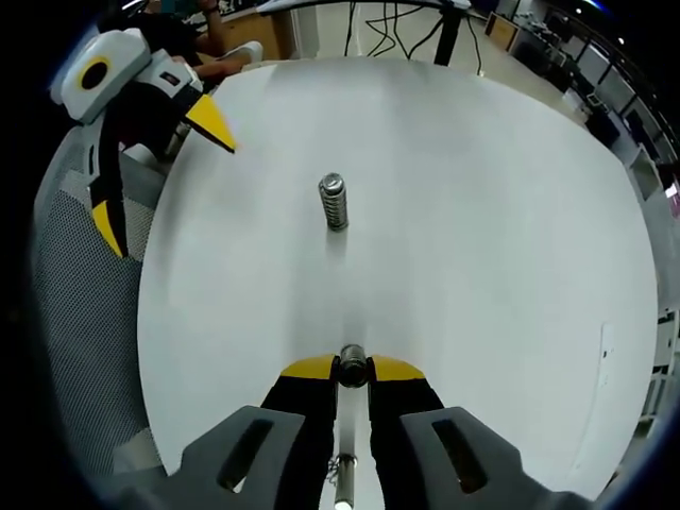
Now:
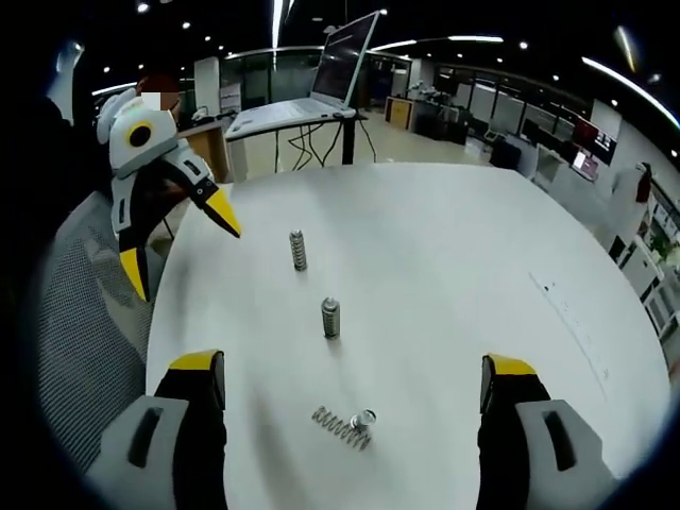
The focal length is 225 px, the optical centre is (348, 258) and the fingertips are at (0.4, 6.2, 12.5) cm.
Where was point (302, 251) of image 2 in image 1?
[341, 209]
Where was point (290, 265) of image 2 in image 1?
[321, 219]
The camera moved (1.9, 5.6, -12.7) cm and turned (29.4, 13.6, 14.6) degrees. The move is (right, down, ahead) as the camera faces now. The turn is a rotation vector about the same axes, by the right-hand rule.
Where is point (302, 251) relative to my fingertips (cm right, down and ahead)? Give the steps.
In image 1: (341, 209)
Lens distortion: small
Corrected for the turn = (341, 209) rotated by (-29.4, -13.6, -14.6) degrees = (287, 338)
Parallax in y = 338 - 251 = 87 px
Pixels from centre = 338 - 258 = 80 px
Depth = (focal length * move down - pixels from centre * move ahead) / parallax = (225 * 5.6 - 80 * (-12.7)) / 87 = (1260 - (-1016)) / 87 = 2276 / 87 = 26.2 cm
Right of the camera: about -5.5 cm
Down from the camera: about -0.9 cm
Offset = (right, down, depth) - fingertips = (-5.5, -0.9, 26.2) - (0.4, 6.2, 12.5) = (-5.9, -7.1, 13.7) cm
Between the fingers? no
